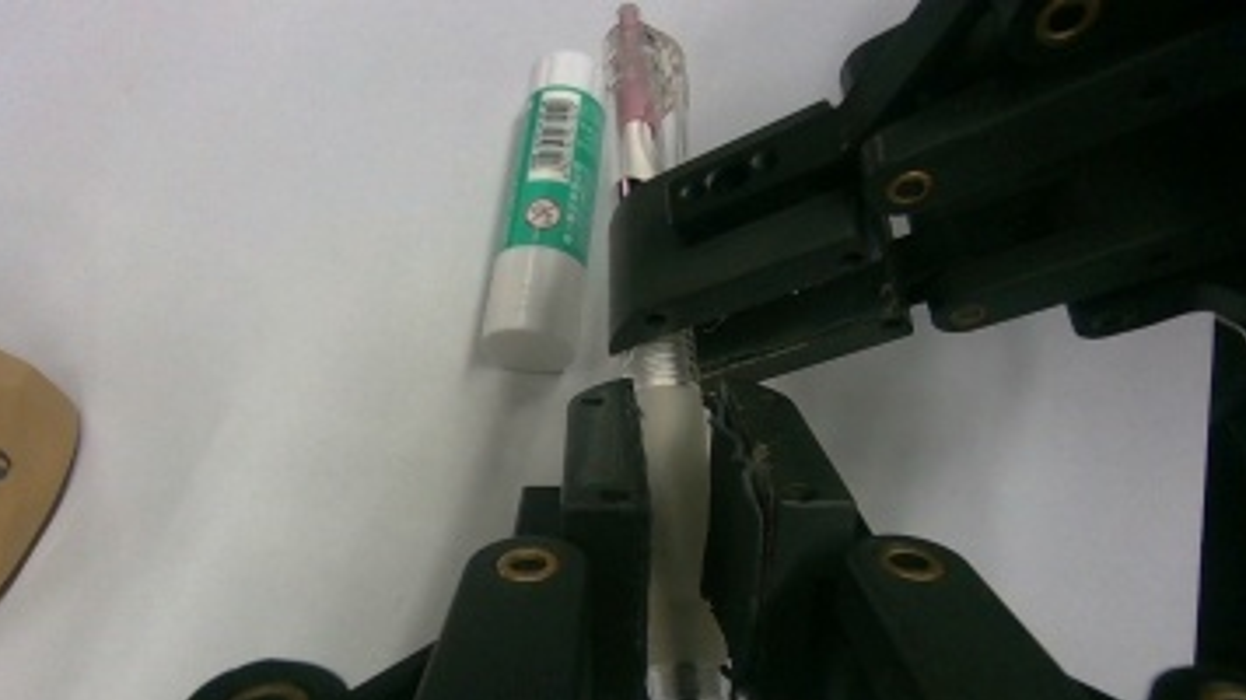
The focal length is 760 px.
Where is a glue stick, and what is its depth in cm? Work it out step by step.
Pixel: (537, 278)
Edges: (508, 205), (588, 217)
Size in pixels = sqrt((588 - 508)**2 + (217 - 205)**2) = 81 px
Real size ~ 2.2 cm
Distance from the camera = focal length * real size / size in pixels = 760 * 2.2 / 81 = 20.6 cm
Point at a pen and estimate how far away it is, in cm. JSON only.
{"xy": [645, 57], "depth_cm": 14.0}
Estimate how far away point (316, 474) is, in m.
0.206
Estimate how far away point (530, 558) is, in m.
0.074
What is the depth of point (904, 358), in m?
0.215
